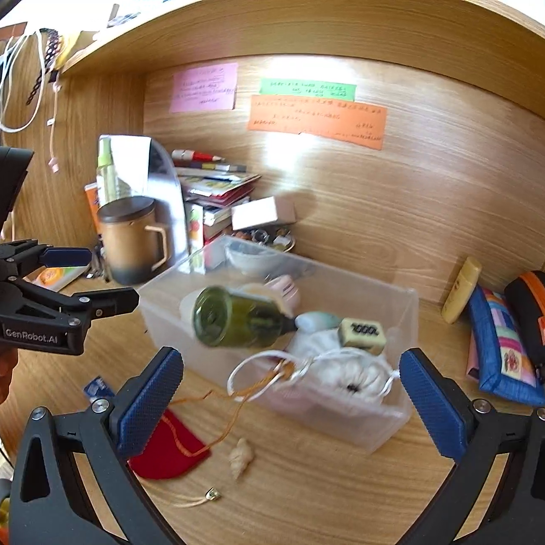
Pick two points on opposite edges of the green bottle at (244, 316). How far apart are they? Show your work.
Actual size: about 3.5 cm
Edge pixels: (244, 347), (245, 293)
Size in the image = sqrt((245 - 244)^2 + (347 - 293)^2) = 54 px
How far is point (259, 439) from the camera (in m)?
0.191
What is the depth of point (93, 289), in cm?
31.7
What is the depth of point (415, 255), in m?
0.364
